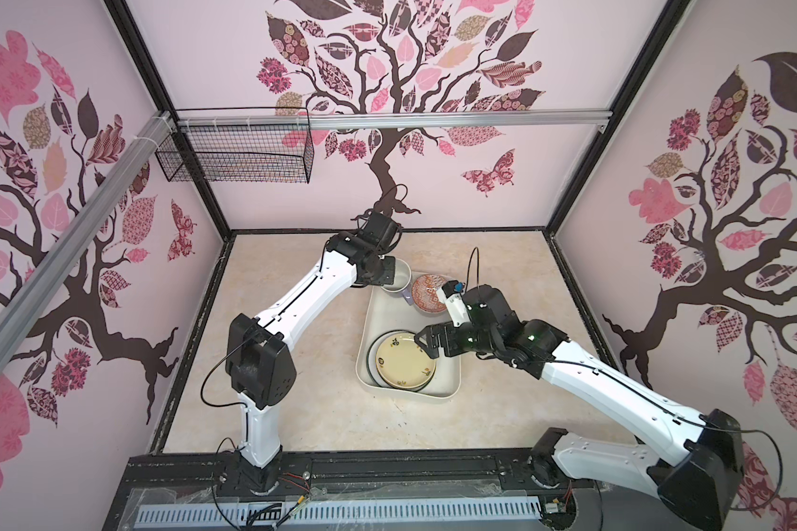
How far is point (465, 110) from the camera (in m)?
0.95
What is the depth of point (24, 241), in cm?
55.0
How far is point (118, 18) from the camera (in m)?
0.73
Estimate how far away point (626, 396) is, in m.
0.46
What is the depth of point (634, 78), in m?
0.85
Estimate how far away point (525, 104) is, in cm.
94.4
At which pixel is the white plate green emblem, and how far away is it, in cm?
(372, 349), 91.7 cm
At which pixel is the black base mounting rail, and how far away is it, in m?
(211, 477), 0.758 m
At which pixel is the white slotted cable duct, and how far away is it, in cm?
(520, 506), 72.3 cm
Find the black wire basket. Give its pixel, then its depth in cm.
(189, 154), 98.3 cm
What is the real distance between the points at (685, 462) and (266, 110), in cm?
105.1
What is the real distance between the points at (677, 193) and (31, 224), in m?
1.26
